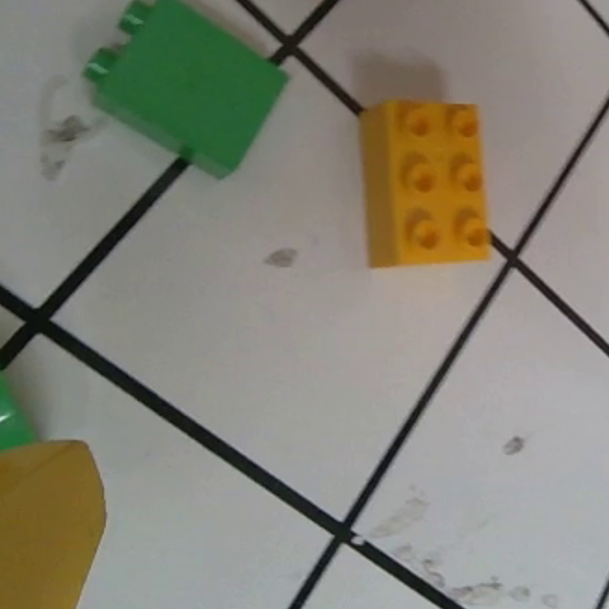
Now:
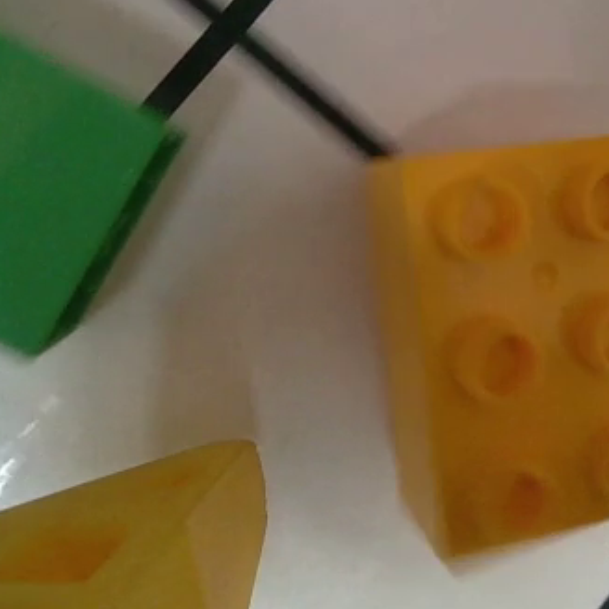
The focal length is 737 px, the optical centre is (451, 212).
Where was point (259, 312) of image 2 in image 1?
[299, 172]
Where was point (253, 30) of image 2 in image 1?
[296, 41]
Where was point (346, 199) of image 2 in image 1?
[337, 122]
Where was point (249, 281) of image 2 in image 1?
[294, 157]
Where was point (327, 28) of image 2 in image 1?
[328, 44]
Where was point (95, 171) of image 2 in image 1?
[256, 86]
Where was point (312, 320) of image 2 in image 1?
[323, 178]
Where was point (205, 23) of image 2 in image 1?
[275, 36]
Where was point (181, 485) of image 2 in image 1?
on the gripper
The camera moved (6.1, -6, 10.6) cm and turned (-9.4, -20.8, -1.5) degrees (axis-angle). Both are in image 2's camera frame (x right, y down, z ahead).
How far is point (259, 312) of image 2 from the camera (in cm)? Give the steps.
Match in image 1: (299, 172)
Lens distortion: small
Corrected for the turn = (299, 172) rotated by (9.4, 20.8, 1.5) degrees = (573, 48)
Shift in x = 573 - 259 = 314 px
Pixels from centre = 573 - 451 = 122 px
Depth = (focal length × move right - pixels from centre × move ahead) / shift = (737 × 6.1 - 122 × 10.6) / 314 = (4495.7 - 1293.2) / 314 = 3202.5 / 314 = 10.2 cm
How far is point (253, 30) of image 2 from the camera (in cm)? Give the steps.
Match in image 1: (296, 41)
Lens distortion: small
Corrected for the turn = (296, 41) rotated by (9.4, 20.8, 1.5) degrees = (573, -92)
Shift in x = 573 - 253 = 320 px
Pixels from centre = 573 - 451 = 122 px
Depth = (focal length × move right - pixels from centre × move ahead) / shift = (737 × 6.1 - 122 × 10.6) / 320 = (4495.7 - 1293.2) / 320 = 3202.5 / 320 = 10.0 cm
